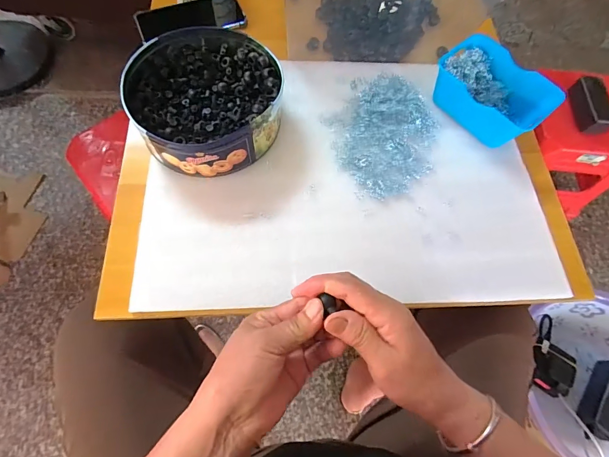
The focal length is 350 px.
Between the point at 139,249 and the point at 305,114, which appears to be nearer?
the point at 139,249

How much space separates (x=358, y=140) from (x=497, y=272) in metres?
0.246

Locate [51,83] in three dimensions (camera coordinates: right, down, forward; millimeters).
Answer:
(-790, -452, 1066)

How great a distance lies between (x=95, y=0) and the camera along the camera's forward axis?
1.021m

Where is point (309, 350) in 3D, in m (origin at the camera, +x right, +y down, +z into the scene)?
(0.004, 0.105, 0.315)

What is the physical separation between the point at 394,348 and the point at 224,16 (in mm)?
594

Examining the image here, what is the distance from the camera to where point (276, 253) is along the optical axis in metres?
0.434

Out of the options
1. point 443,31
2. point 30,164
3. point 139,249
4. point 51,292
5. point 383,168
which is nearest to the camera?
point 139,249

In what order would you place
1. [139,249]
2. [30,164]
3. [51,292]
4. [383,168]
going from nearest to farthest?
[139,249], [383,168], [51,292], [30,164]

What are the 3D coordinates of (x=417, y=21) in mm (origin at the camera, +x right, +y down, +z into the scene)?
(184, -340, 563)

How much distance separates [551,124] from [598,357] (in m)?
0.509

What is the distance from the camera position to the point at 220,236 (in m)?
0.432

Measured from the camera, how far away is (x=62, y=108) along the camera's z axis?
1.049 meters

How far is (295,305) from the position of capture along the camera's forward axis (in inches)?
11.93

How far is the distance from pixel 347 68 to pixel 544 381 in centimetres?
63.3

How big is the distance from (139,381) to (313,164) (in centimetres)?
34.8

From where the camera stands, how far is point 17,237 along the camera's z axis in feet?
3.047

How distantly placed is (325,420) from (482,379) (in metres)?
0.503

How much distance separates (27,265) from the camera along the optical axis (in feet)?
2.991

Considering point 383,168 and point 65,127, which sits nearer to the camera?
point 383,168

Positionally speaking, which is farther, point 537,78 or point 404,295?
point 537,78

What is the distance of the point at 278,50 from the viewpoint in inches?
21.05

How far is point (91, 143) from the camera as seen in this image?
722mm
